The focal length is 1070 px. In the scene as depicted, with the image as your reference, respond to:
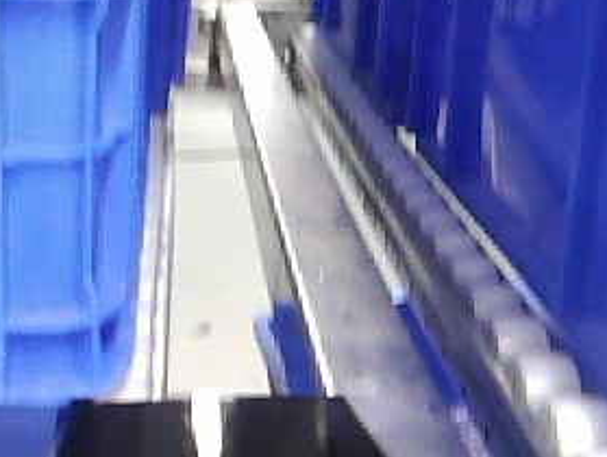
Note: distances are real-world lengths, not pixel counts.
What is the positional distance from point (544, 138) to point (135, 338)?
20.0cm

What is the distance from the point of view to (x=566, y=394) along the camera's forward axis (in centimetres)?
40.9

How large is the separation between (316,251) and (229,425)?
17.37 inches

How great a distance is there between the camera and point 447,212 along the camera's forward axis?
58.3cm

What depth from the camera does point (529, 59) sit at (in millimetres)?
491

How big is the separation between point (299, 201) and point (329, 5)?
0.436 metres

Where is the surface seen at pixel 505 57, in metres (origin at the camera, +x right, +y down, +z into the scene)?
(0.096, -0.082, 0.525)

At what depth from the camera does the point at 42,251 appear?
12.89 inches

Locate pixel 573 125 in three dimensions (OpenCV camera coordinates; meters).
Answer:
(0.105, -0.041, 0.437)

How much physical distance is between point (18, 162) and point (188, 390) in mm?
110

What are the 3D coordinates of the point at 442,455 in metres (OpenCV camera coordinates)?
(0.048, 0.080, 0.393)

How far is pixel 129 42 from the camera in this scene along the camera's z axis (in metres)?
0.327

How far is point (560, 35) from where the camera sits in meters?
0.455

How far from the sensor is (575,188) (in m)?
0.432

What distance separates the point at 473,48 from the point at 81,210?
308 millimetres

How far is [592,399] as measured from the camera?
1.327 ft

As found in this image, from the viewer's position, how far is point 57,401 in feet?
1.138

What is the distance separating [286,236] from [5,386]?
0.243 m
